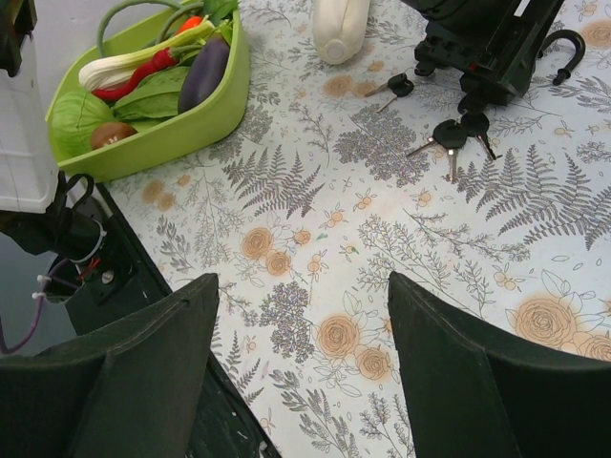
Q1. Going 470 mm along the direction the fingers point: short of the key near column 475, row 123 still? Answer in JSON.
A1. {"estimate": false}

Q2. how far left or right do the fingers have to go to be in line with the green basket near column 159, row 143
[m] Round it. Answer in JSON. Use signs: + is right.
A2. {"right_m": -0.20}

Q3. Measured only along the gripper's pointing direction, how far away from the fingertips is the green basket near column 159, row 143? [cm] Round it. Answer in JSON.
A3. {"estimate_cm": 33}

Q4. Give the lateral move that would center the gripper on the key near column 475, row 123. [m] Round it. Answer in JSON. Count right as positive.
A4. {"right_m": 0.18}

